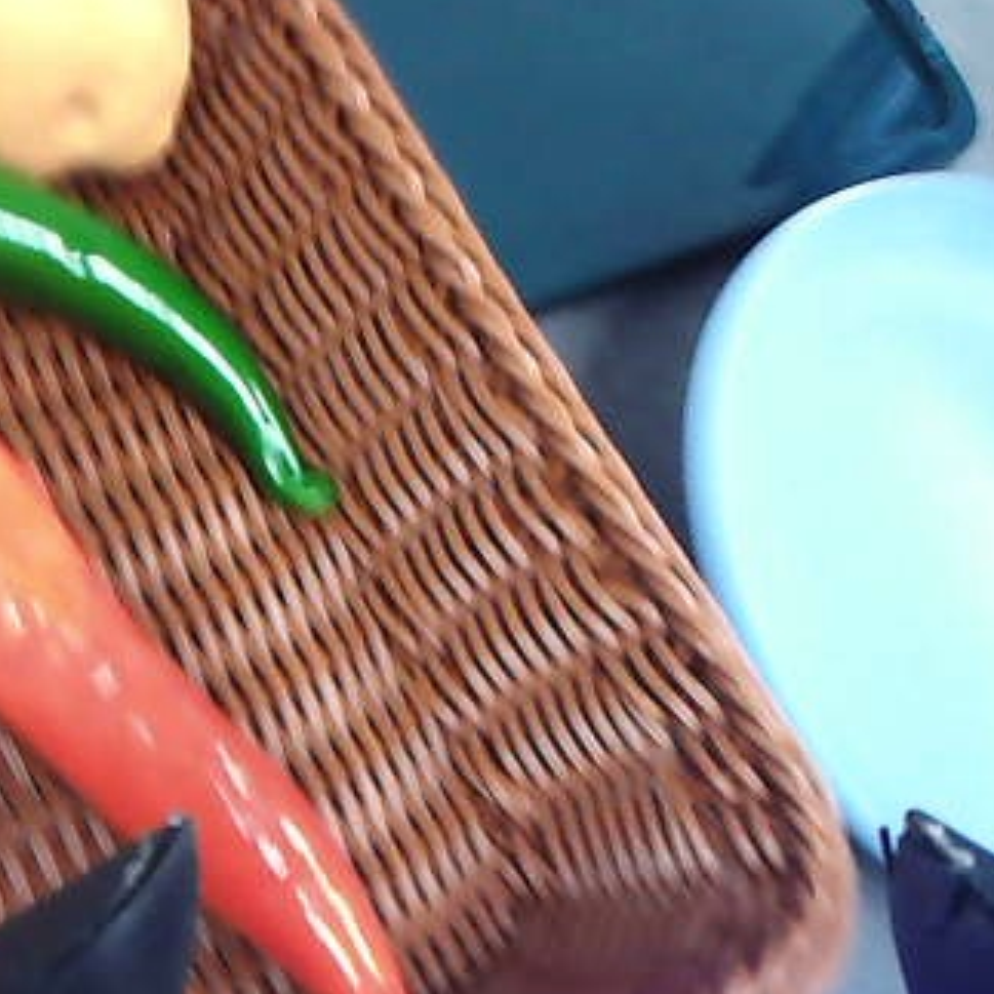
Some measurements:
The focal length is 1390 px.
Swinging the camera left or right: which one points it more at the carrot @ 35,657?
left

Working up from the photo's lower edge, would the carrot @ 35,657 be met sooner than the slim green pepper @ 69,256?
yes

